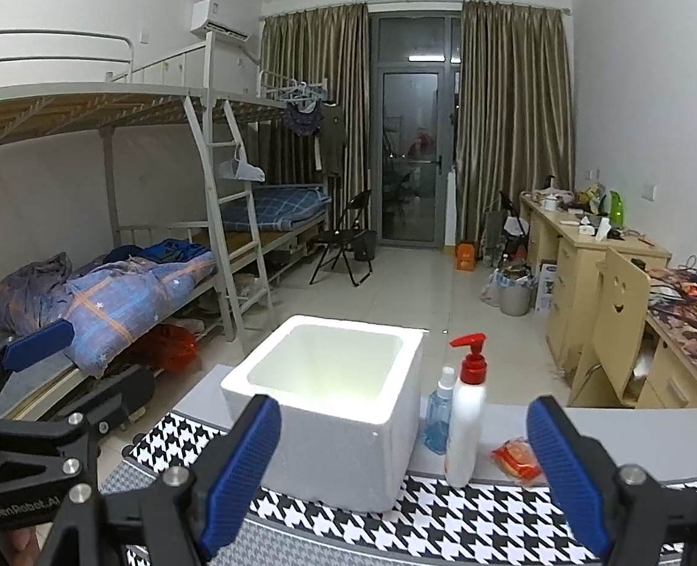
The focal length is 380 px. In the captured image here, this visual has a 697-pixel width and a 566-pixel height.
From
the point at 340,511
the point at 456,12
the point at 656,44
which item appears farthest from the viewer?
the point at 456,12

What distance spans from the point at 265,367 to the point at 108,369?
1692mm

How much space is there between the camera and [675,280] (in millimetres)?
981

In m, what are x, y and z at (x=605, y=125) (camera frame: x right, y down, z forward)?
(1.941, -1.274, 2.211)

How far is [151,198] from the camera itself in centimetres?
263.3

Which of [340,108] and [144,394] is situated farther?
[340,108]

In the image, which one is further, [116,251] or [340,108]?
[340,108]

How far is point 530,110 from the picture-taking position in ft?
10.091

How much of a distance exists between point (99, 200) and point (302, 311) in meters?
1.708

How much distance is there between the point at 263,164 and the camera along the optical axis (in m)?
4.039

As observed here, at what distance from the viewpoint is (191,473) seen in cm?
7.7

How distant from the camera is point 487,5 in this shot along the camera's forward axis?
9.184 ft

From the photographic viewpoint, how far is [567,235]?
1654 mm

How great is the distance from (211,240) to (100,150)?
3.874 feet

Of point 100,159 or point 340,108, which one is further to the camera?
point 340,108

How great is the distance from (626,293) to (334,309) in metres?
2.001

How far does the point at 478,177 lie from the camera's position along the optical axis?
11.268 ft

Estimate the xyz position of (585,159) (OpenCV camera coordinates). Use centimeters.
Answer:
(207.8, -115.5, 273.0)

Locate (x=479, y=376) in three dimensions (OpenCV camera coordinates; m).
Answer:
(0.131, 0.095, 0.355)

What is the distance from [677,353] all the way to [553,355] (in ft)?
4.431

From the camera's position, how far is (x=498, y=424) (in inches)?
19.26

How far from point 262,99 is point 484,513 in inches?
104.99

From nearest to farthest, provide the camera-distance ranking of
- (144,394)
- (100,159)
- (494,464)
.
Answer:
(144,394)
(494,464)
(100,159)
